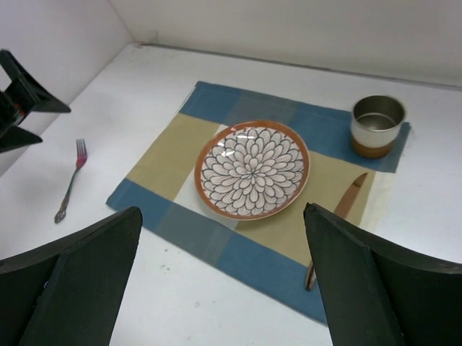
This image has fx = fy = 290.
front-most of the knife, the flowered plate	knife
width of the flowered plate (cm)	20.2
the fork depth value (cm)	66.3
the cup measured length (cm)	10.2
